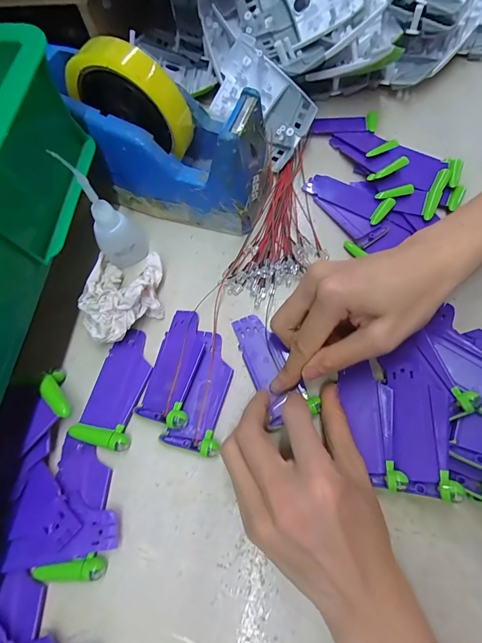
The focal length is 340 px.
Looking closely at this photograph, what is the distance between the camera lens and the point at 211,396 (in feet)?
0.841

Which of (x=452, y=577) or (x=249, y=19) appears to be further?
(x=249, y=19)

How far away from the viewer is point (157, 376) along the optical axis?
0.265 m

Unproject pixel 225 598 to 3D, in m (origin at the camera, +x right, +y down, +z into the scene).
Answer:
(-0.009, 0.172, 0.212)

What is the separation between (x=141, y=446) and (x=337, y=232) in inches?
9.43

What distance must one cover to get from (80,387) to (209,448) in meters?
0.112

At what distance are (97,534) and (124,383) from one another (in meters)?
0.099

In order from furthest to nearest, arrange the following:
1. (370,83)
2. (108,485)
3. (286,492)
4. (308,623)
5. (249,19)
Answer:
(370,83), (249,19), (108,485), (308,623), (286,492)

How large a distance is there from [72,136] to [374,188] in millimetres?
253

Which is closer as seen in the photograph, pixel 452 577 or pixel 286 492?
pixel 286 492

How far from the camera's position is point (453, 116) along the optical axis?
1.148ft

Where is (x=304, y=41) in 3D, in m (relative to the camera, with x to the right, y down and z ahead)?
(0.058, -0.257, 0.314)

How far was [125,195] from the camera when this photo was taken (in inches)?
12.26

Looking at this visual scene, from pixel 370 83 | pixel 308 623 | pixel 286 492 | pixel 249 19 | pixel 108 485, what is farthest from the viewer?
pixel 370 83

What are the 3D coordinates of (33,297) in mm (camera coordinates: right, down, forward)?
(-139, -16, 228)

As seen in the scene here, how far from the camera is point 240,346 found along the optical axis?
0.273 meters

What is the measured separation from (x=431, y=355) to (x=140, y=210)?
278 millimetres

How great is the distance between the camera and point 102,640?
20.9cm

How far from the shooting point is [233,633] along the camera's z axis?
20.6 centimetres

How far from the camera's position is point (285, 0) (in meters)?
0.315

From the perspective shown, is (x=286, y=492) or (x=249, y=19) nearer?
(x=286, y=492)

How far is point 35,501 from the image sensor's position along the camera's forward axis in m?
0.222

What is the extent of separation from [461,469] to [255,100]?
0.938 feet
